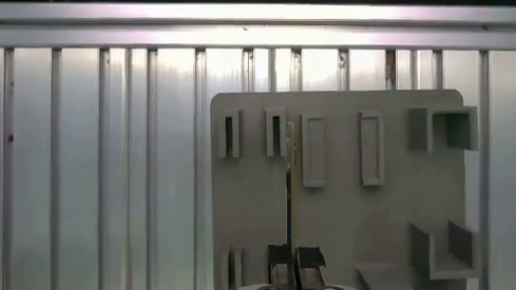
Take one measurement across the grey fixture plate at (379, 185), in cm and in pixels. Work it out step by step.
Physical span ≈ 20.5 cm
Opposite edges: (213, 200), (463, 198)
Apparent span = √((463 − 213)² + (200 − 198)²) = 250 px
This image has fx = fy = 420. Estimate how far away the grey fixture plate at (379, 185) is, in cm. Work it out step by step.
Depth = focal length × physical span ÷ apparent span = 420 × 20.5 ÷ 250 = 34.4 cm
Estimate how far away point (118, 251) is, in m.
0.345
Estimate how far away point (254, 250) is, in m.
0.338
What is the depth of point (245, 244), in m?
0.338
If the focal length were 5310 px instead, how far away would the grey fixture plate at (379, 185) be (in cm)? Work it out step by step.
Depth = focal length × physical span ÷ apparent span = 5310 × 20.5 ÷ 250 = 435.4 cm
